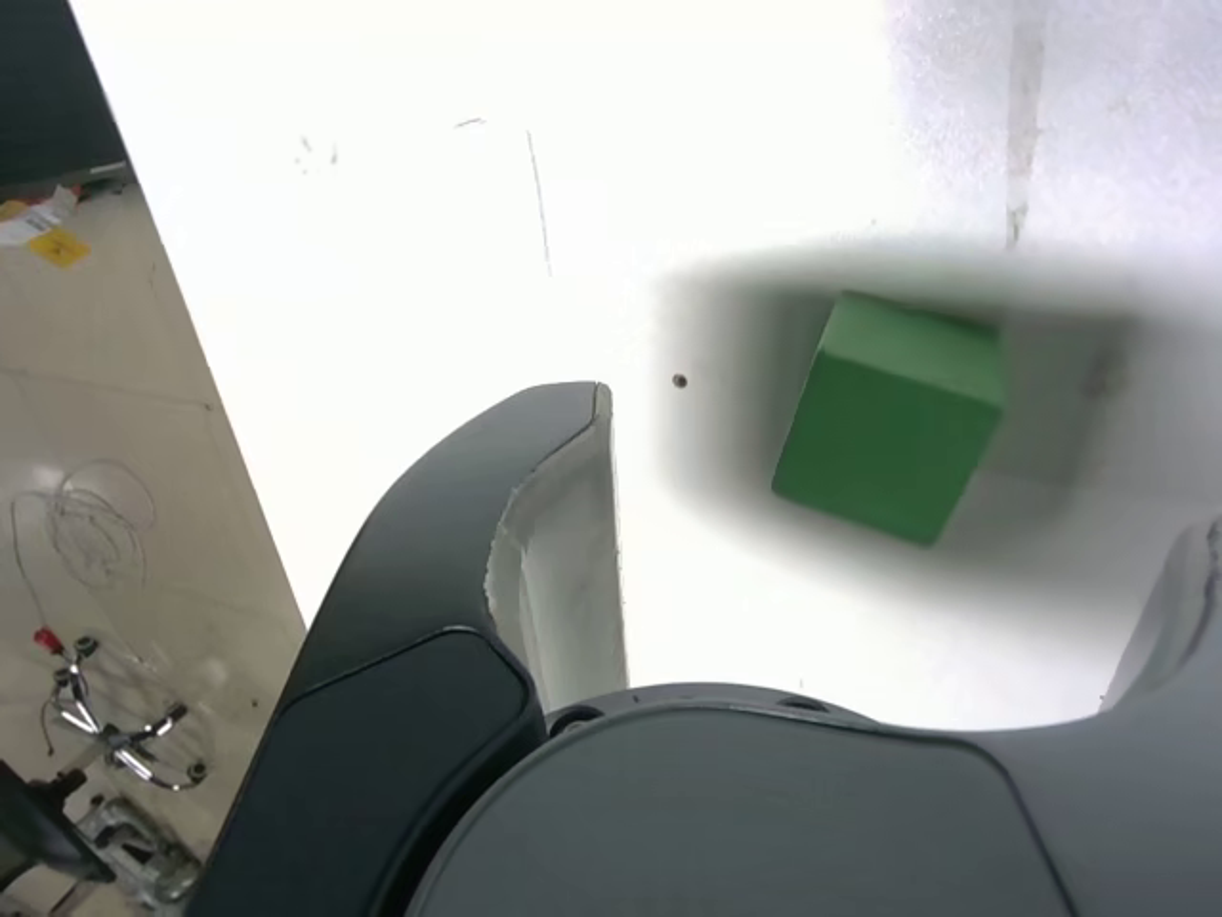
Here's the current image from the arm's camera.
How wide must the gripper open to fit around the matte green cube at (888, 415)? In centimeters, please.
The width of the matte green cube at (888, 415) is 4.0 cm.
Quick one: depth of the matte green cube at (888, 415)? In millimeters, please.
In camera coordinates, the matte green cube at (888, 415) has a depth of 161 mm.
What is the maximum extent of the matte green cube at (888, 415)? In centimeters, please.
The true length of the matte green cube at (888, 415), not its pixel size, is 5.7 cm.
